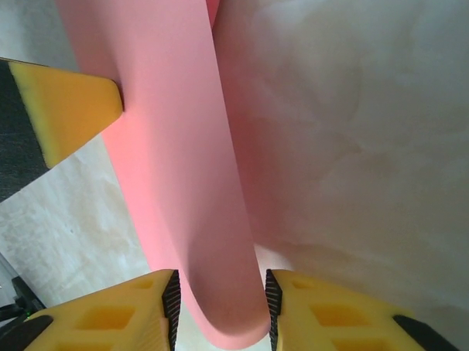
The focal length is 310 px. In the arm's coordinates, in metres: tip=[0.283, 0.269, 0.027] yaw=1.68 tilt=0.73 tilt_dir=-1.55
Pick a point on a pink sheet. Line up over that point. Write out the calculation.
Pink sheet: at (139, 34)
Where the gripper would land: (235, 274)
Gap right in the image: about -0.046 m
Gap up in the image: about 0.071 m
Image right, in the arm's axes = (cos(yaw), sin(yaw)) = (cos(1.68), sin(1.68)) = (-0.109, 0.994)
Image up, in the arm's axes = (-sin(yaw), cos(yaw)) = (-0.994, -0.109)
Move = gap right * image right + gap up * image up = -0.046 * (-0.109, 0.994) + 0.071 * (-0.994, -0.109) = (-0.066, -0.053) m
Target = tip + move = (0.283, 0.269) + (-0.066, -0.053) = (0.217, 0.216) m
Length of the move = sqrt((-0.066)^2 + (-0.053)^2) = 0.085 m
Lined up before the move (within 0.02 m)? 0.085 >= 0.02, so no
